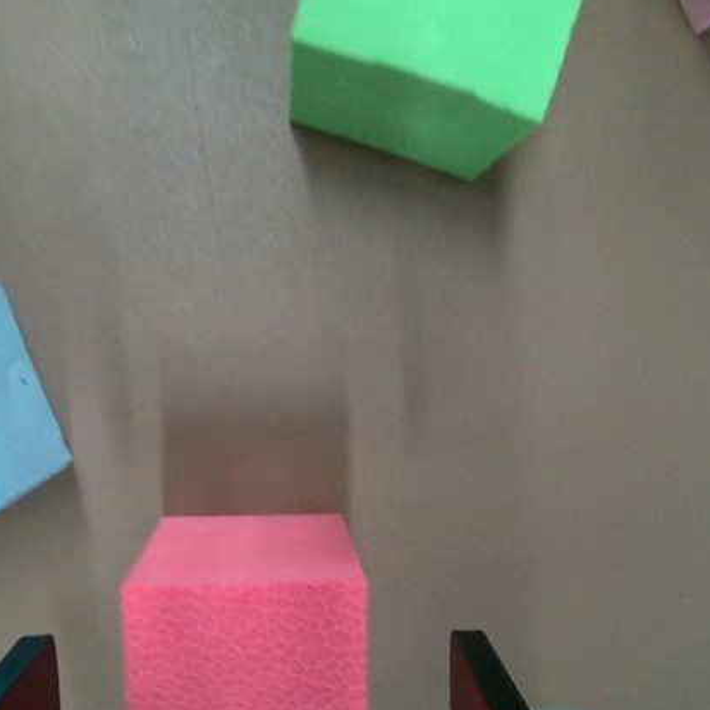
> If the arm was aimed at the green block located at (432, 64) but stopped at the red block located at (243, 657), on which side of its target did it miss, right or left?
Left.
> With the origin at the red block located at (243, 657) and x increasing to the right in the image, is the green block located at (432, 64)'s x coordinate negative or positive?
Positive.
